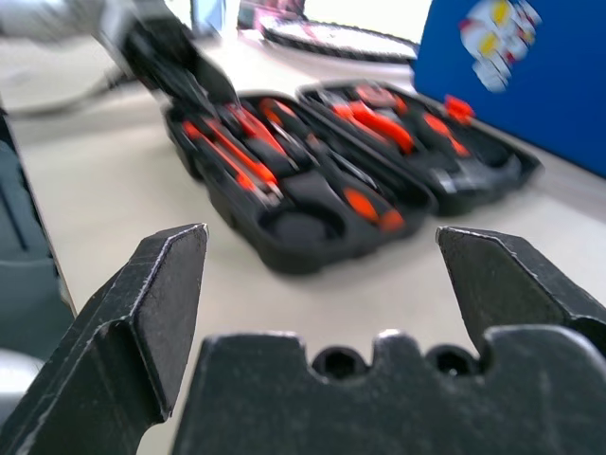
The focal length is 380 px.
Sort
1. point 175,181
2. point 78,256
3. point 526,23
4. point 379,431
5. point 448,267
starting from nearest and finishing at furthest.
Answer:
point 379,431 < point 448,267 < point 78,256 < point 175,181 < point 526,23

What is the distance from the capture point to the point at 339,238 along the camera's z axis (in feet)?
0.76

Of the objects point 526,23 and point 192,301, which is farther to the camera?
point 526,23

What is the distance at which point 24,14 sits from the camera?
322 millimetres

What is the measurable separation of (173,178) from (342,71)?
0.39 metres

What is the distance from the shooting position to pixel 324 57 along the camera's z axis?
0.63m

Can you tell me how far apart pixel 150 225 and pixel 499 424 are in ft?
0.76

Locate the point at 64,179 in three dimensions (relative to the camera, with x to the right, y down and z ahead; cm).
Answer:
(-17.2, -3.1, 27.2)

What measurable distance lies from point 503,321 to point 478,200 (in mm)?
242

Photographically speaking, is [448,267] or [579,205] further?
[579,205]

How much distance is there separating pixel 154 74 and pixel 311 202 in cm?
18.6

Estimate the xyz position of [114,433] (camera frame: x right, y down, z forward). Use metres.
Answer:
(-0.030, 0.035, 0.061)

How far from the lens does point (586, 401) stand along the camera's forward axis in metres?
0.04

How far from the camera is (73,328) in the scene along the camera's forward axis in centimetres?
5.9

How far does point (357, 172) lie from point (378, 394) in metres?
0.27

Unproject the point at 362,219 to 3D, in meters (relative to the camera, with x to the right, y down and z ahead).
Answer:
(0.042, -0.002, 0.248)

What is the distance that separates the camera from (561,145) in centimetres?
38.1

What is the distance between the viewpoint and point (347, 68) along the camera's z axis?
0.59m

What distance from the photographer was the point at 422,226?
0.26 metres

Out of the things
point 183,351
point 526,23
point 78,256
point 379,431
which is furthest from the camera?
point 526,23

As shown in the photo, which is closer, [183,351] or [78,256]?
[183,351]

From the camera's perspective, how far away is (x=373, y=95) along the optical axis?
1.344 ft

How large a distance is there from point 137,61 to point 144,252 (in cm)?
31.4
